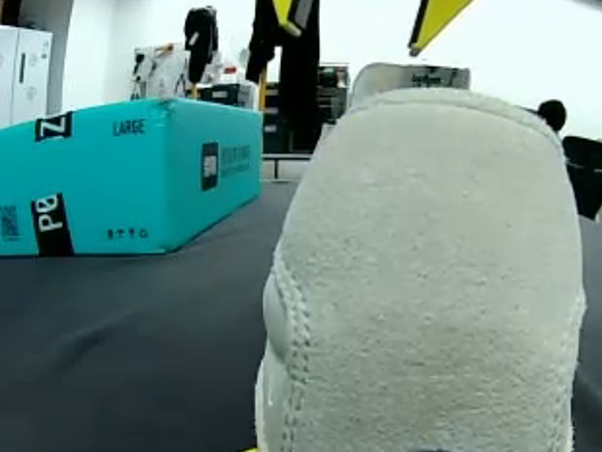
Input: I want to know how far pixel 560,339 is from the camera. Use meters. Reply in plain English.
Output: Somewhere near 0.05 metres.
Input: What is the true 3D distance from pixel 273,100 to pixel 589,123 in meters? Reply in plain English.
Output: It's about 2.56 metres.
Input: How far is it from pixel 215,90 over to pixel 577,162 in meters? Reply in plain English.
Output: Looks like 2.33 metres.
